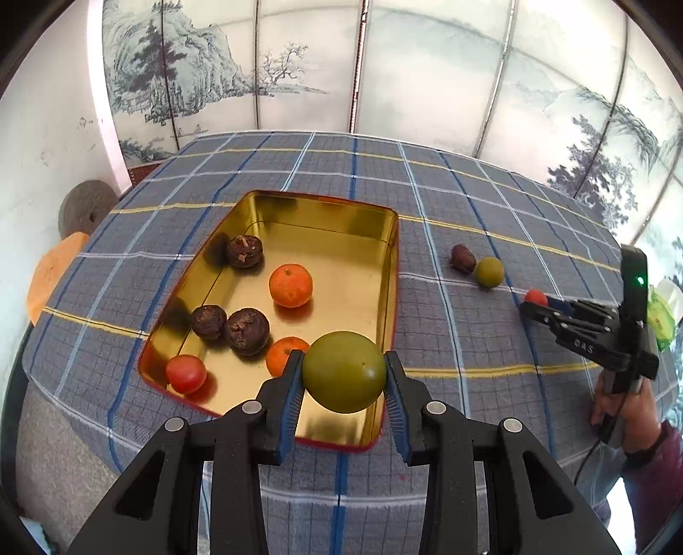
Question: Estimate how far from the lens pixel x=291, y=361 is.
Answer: about 0.106 meters

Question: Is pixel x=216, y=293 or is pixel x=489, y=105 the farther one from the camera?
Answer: pixel x=489, y=105

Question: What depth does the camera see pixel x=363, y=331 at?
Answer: about 0.234 meters

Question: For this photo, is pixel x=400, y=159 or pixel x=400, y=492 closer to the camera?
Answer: pixel x=400, y=492

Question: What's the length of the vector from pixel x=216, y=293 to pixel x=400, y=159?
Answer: about 0.443 meters

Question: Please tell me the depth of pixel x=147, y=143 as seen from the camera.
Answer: about 1.020 meters

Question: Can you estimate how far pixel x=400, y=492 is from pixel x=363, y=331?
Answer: about 0.144 meters

